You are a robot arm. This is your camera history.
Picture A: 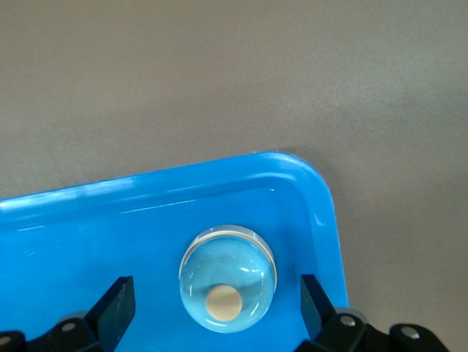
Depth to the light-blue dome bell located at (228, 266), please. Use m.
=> About 0.160 metres.
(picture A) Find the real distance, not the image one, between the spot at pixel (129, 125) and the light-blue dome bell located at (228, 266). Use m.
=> Approximately 0.114 metres.
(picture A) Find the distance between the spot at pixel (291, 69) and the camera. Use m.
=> It's roughly 0.182 metres from the lens.
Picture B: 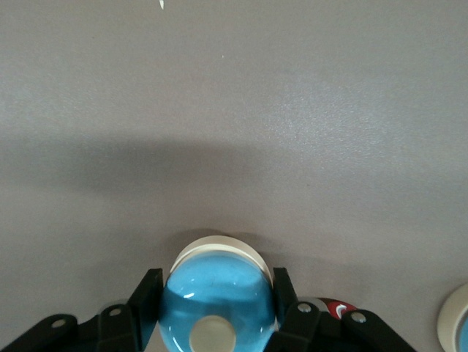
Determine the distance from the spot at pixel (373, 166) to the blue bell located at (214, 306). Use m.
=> ~0.123 metres
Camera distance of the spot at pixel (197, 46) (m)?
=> Looks like 0.165 metres.
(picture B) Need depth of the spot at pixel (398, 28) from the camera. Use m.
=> It's 0.164 metres away.
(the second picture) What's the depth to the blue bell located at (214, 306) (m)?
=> The blue bell located at (214, 306) sits about 0.124 metres away.
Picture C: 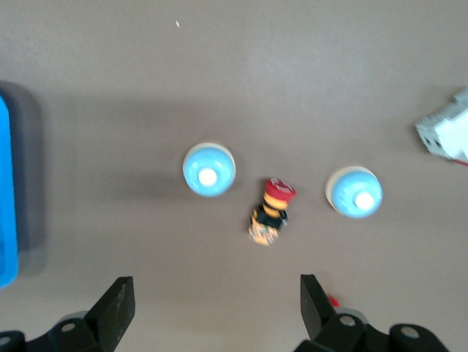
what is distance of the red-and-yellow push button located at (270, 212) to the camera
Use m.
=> 0.347 metres or so.
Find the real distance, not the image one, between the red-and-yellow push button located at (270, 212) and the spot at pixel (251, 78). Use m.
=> Roughly 0.160 metres in a straight line.
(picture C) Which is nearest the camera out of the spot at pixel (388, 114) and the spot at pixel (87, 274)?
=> Should be the spot at pixel (388, 114).
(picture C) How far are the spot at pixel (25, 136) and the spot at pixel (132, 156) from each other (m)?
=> About 0.129 metres.
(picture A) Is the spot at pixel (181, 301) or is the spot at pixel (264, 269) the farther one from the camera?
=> The spot at pixel (181, 301), I'd say.
